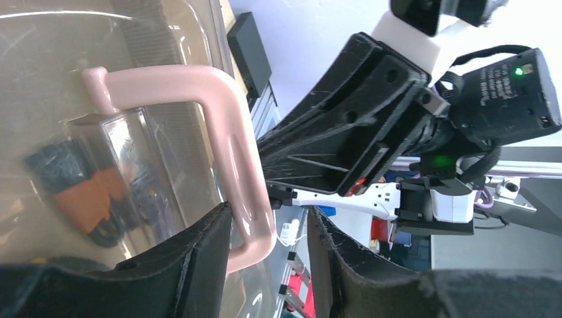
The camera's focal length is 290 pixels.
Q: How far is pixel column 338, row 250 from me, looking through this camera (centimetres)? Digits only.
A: 8.5
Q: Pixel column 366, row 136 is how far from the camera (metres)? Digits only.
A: 0.188
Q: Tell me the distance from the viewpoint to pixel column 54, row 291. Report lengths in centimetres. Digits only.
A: 3.6
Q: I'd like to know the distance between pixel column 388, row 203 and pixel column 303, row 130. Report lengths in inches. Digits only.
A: 15.3
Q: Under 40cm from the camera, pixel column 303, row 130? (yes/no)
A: Yes
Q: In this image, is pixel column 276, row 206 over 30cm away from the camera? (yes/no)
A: Yes
